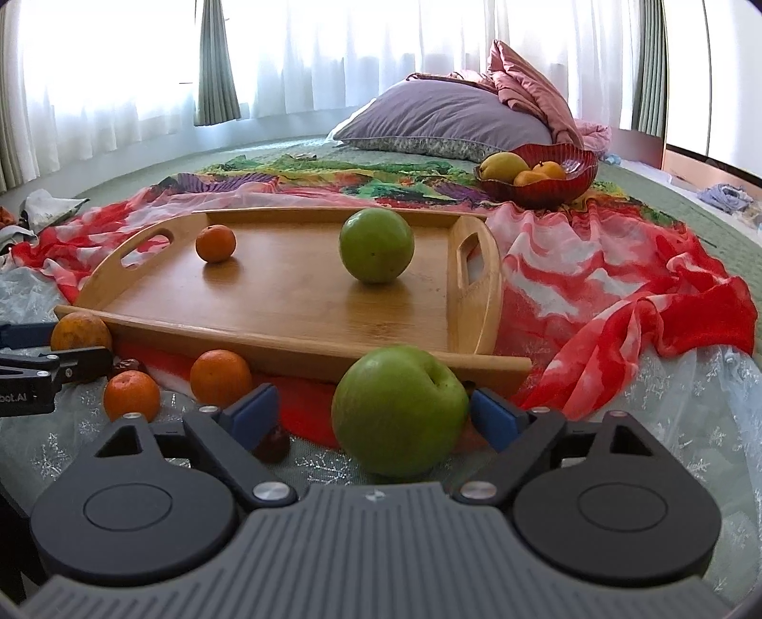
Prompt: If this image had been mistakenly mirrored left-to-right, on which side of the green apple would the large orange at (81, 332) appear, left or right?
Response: right

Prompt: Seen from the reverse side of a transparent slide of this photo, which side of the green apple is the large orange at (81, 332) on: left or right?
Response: right

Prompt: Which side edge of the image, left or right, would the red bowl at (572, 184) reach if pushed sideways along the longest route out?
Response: left

